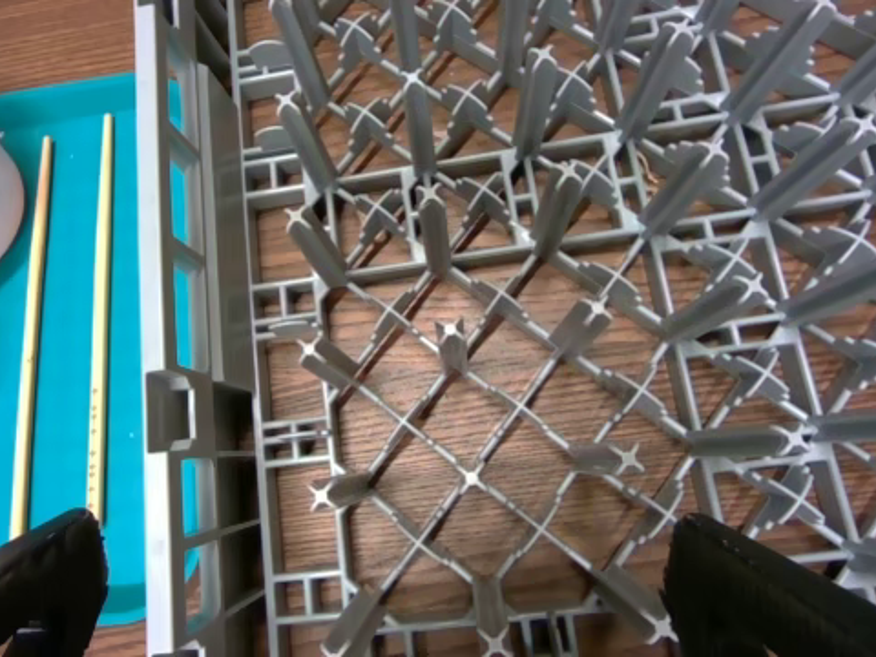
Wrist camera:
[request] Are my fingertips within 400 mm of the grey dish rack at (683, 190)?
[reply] Yes.
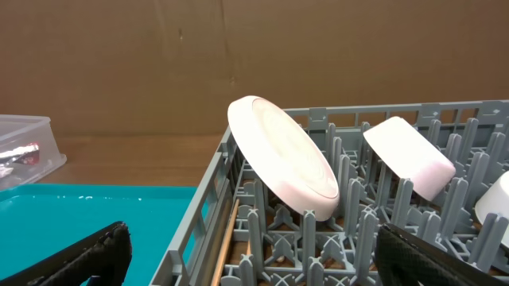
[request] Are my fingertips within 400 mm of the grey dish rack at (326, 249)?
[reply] Yes.
